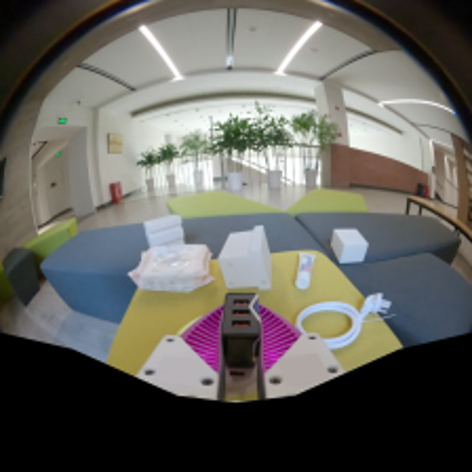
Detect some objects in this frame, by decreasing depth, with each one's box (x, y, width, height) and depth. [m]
- green potted plant: [137, 148, 21, 44], 5.211 m
- green potted plant: [158, 143, 21, 45], 5.191 m
- green potted plant: [179, 131, 32, 54], 5.187 m
- red fire extinguisher: [110, 181, 12, 21], 4.067 m
- green potted plant: [251, 101, 42, 89], 3.582 m
- green potted plant: [211, 114, 42, 76], 3.476 m
- green potted plant: [291, 110, 27, 78], 3.470 m
- green ottoman: [166, 192, 116, 27], 1.126 m
- green ottoman: [287, 190, 82, 27], 1.085 m
- white box: [331, 230, 38, 33], 0.414 m
- white tube: [295, 253, 21, 36], 0.344 m
- wet wipes package: [129, 244, 86, 49], 0.314 m
- white box: [219, 225, 53, 66], 0.285 m
- white cable: [297, 293, 95, 57], 0.207 m

